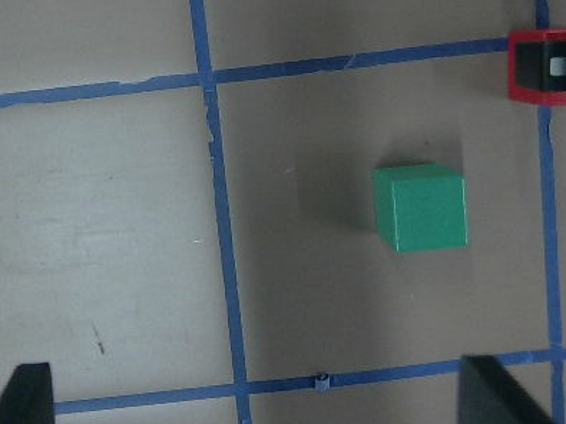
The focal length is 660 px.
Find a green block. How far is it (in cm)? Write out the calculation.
Location: (421, 196)
Opposite edges: (375, 211), (464, 204)
Apparent span = √((464 − 375)² + (211 − 204)²) = 89 px
Real span ≈ 6.0 cm
Depth = focal length × real span ÷ apparent span = 660 × 6.0 ÷ 89 = 44.5 cm
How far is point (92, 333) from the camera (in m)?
0.50
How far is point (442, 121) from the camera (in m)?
0.48
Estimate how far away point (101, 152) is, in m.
0.48
